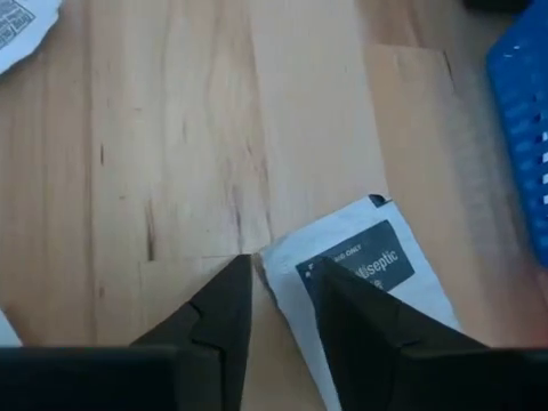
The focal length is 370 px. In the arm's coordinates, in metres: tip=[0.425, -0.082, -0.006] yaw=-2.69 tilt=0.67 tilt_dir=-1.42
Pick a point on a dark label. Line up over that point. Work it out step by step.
Dark label: at (369, 252)
Going straight down, the gripper lands at: (280, 270)
Gap right in the image: about 0.031 m
Gap up in the image: about 0.006 m
Image right, in the arm's axes = (cos(yaw), sin(yaw)) = (cos(-2.69), sin(-2.69)) = (-0.900, -0.436)
Image up, in the arm's axes = (-sin(yaw), cos(yaw)) = (0.436, -0.900)
Move = gap right * image right + gap up * image up = 0.031 * (-0.900, -0.436) + 0.006 * (0.436, -0.900) = (-0.025, -0.019) m
Goal = tip + move = (0.425, -0.082) + (-0.025, -0.019) = (0.400, -0.101) m
Length of the move = sqrt((-0.025)^2 + (-0.019)^2) = 0.031 m
Lined up to begin with (within 0.02 m)? 0.031 >= 0.02, so no
